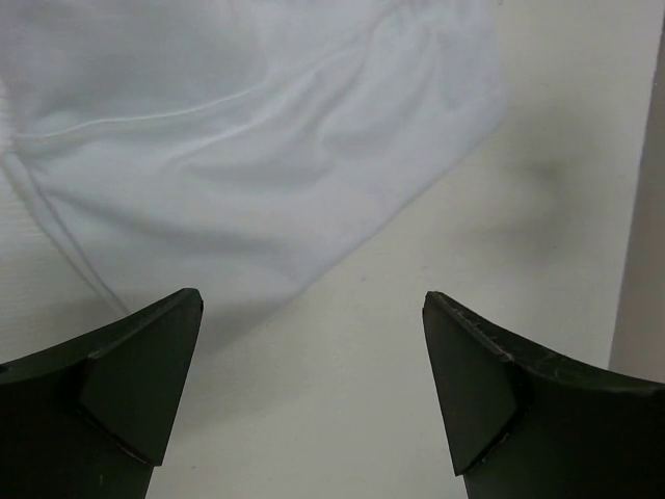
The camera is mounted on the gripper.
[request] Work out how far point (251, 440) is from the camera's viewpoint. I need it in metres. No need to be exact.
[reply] 0.28 metres
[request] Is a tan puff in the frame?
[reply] No
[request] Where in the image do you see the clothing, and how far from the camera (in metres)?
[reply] (240, 146), 0.24 metres
